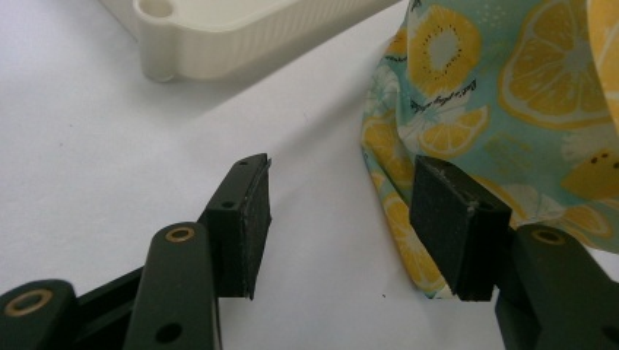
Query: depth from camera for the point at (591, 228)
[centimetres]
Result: 11.3 cm.
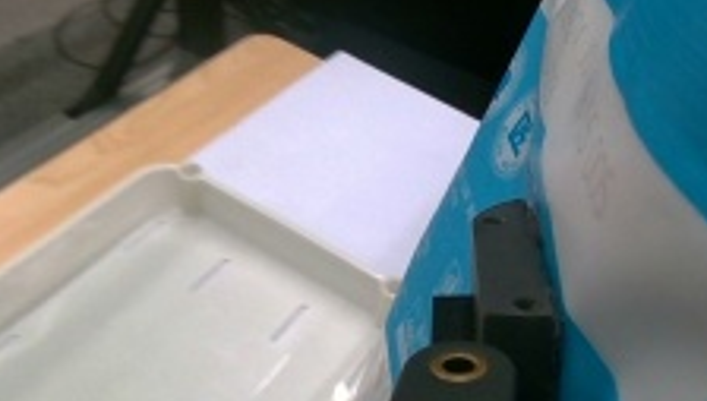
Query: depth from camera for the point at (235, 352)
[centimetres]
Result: 42.8 cm.
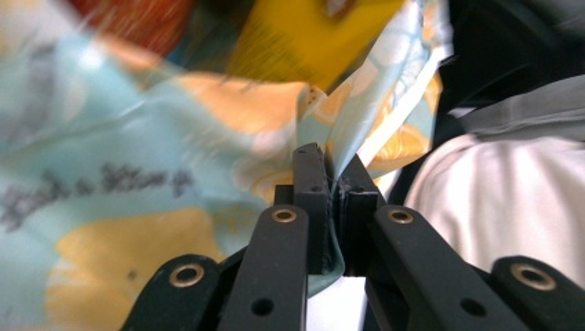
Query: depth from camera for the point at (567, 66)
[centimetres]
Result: 35.8 cm.
